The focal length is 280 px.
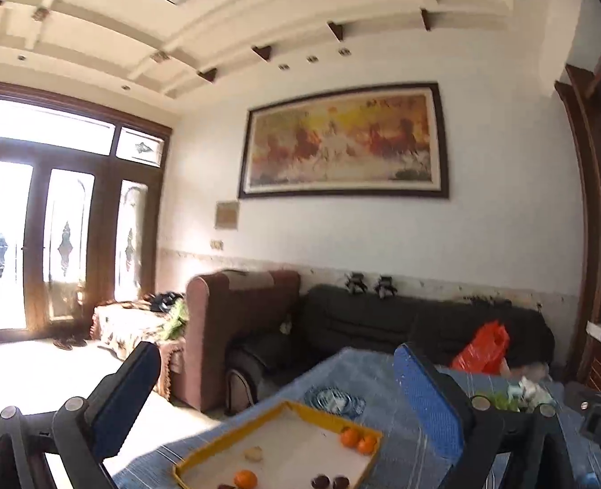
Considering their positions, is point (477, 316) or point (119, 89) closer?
point (477, 316)

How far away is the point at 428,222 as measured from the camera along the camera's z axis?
6.130 ft

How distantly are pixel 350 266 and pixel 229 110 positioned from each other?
2219mm

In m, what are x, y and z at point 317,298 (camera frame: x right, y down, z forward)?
(0.125, 0.387, 1.987)

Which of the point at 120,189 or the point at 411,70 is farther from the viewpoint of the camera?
the point at 120,189

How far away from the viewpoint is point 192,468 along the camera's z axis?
30.2 cm

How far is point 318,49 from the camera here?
2.056 metres

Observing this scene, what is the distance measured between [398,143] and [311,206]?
0.905 m

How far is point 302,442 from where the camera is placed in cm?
44.0

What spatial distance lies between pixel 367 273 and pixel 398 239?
35.2cm

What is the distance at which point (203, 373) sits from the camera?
4.777ft

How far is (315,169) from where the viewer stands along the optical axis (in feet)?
7.607

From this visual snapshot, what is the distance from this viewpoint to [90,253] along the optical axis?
242.9cm

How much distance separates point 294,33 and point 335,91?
66.6 centimetres

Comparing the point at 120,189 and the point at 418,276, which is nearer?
the point at 418,276

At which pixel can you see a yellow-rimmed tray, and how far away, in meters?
(206, 448), 0.336 meters

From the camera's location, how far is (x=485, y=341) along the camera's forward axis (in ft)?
3.592

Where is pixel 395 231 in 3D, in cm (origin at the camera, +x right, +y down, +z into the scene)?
(71.1, -10.3, 198.5)
